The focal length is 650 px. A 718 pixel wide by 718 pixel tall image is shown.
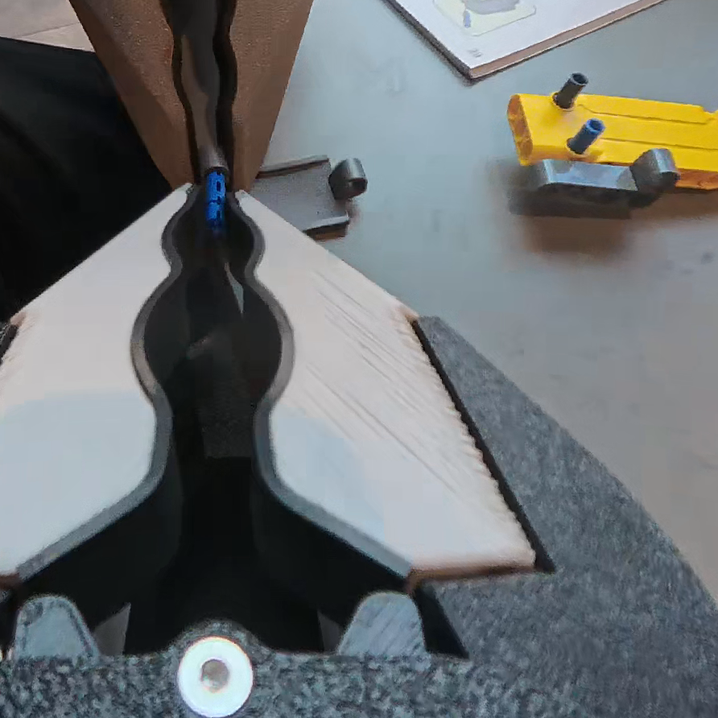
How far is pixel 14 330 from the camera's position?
8.6cm

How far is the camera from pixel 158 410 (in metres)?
0.080

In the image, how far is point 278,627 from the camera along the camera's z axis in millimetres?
147

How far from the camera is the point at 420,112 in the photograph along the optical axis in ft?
0.649

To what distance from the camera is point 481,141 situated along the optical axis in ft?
0.643

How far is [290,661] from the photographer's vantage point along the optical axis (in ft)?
0.186

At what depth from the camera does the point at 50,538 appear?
6.4 cm
